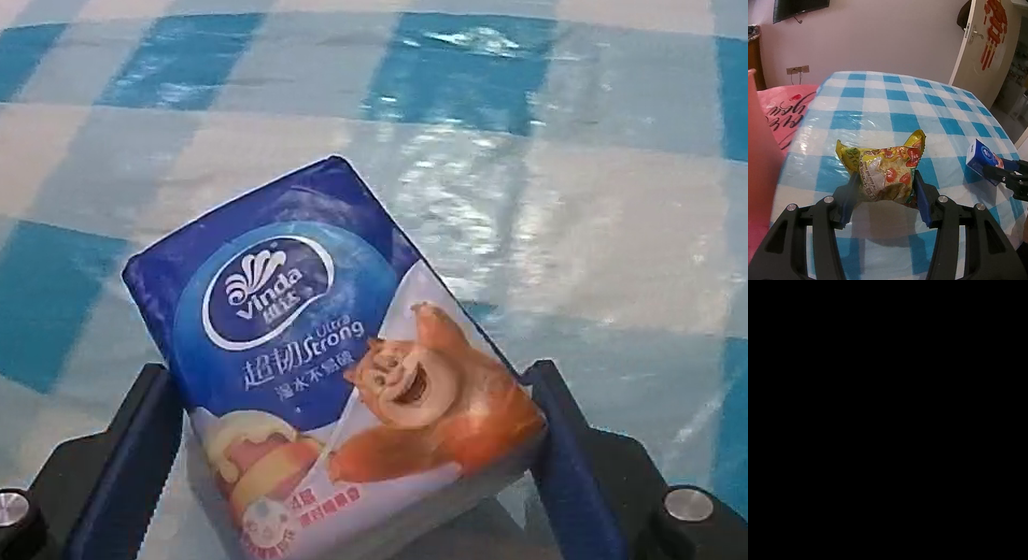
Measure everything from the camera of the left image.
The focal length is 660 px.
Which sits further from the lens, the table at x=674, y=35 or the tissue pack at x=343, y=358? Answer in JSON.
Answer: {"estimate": "table"}
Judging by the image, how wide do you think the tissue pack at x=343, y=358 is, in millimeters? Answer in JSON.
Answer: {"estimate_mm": 50}
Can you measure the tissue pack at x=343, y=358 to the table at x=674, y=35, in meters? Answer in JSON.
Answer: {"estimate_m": 0.167}
